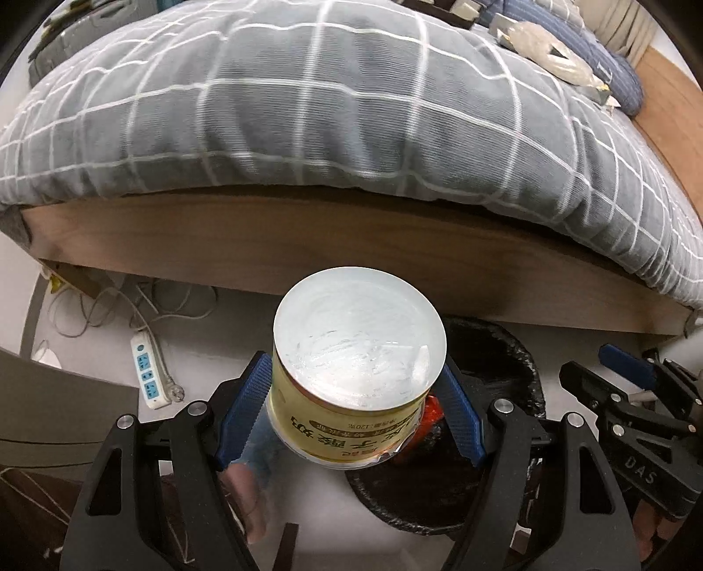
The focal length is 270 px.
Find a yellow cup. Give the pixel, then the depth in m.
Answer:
(351,364), 0.084 m

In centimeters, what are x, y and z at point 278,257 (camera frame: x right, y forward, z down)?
(-6.0, 22.4, -2.7)

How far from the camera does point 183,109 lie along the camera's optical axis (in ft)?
0.28

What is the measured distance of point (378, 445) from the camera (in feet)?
0.33

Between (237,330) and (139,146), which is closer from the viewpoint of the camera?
(139,146)

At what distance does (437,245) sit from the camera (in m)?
0.19

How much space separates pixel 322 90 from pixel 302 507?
2.024ft

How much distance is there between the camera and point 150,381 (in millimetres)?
436

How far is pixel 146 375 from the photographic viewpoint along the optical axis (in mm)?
439

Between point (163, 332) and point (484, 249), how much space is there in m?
0.63

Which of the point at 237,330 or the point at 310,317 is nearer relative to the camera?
the point at 310,317

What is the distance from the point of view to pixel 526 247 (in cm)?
17.3

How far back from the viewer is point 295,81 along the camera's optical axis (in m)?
0.09

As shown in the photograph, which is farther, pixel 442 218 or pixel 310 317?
pixel 442 218

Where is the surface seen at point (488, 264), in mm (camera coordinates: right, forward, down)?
(115, 202, -20)

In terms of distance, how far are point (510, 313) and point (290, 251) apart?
0.886 ft

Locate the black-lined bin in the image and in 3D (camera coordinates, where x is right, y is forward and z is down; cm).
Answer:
(505, 351), at (21.3, 31.7, 8.6)

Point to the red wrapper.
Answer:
(433, 415)

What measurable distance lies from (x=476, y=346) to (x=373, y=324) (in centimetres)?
30.3

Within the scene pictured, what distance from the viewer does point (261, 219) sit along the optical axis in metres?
0.18
